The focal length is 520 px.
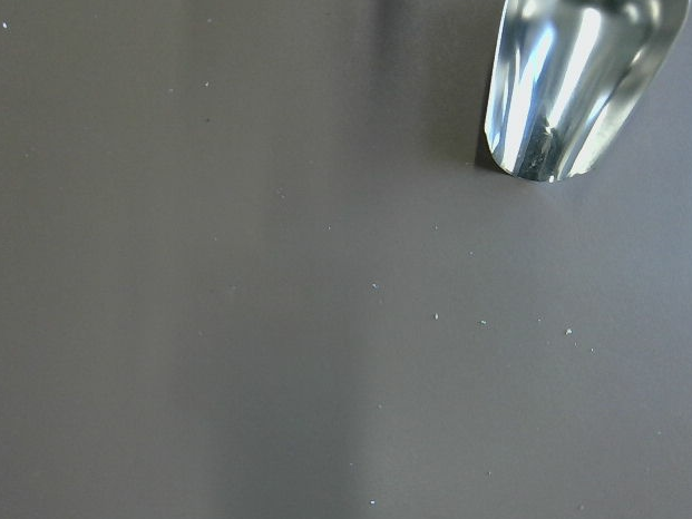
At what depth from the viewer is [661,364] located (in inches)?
12.12

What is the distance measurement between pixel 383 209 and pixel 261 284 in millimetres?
90

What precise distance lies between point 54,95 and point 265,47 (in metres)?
0.14

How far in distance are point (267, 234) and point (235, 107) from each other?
8.5 centimetres

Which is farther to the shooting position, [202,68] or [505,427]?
[202,68]

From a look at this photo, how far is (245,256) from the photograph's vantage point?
1.075ft

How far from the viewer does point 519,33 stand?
297 millimetres

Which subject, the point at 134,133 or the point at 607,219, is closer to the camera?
the point at 607,219

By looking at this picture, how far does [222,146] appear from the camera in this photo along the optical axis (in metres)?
0.33

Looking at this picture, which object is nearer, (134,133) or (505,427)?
(505,427)

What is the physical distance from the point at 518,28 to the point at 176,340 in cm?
28.0

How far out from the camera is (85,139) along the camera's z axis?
1.107ft

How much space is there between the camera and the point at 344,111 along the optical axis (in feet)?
1.07

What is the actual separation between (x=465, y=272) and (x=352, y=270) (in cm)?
7.0

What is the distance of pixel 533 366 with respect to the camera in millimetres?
313

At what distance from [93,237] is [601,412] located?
0.34 metres

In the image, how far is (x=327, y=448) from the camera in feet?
1.05

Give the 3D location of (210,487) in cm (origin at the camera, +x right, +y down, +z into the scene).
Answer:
(-8.5, 14.3, 32.4)

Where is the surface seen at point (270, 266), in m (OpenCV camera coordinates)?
(-0.048, 0.005, 0.326)

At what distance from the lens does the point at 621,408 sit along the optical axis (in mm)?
309

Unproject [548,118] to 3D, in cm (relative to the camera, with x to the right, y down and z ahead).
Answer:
(12.0, -8.3, 30.3)
